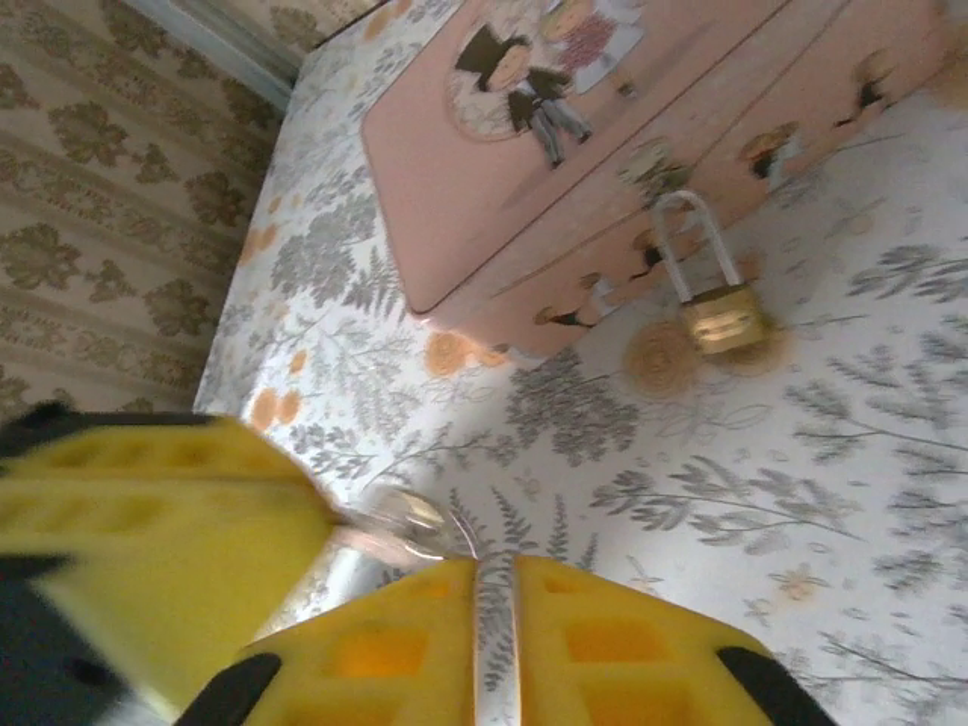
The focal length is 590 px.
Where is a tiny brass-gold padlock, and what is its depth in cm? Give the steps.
Position in the image: (725, 318)
Edge pixels: (669, 194), (738, 347)
Apparent size = sqrt((738 - 669)^2 + (347 - 194)^2) = 168 px
True size: about 7.1 cm
Distance = focal length * true size / apparent size = 590 * 7.1 / 168 = 24.9 cm
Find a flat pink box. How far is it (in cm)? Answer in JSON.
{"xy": [499, 168], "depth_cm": 26.8}
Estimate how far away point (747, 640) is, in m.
0.065
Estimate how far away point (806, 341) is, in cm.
24.2
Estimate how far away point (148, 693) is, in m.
0.090
